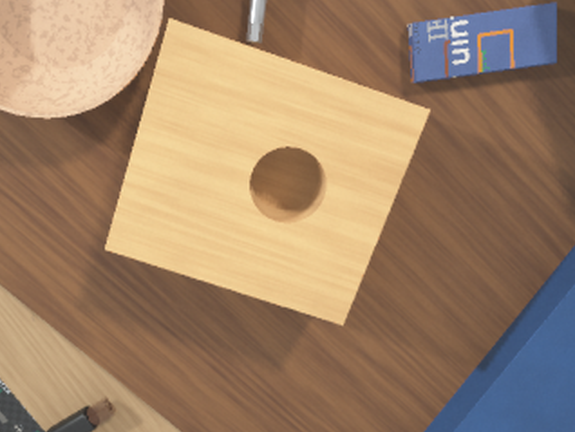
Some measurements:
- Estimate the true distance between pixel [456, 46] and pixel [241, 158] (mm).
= 138
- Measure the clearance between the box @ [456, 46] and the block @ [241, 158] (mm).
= 14
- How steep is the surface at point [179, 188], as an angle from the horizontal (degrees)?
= 0
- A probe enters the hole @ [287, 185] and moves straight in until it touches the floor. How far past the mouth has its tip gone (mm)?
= 32
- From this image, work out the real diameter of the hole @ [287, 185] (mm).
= 38
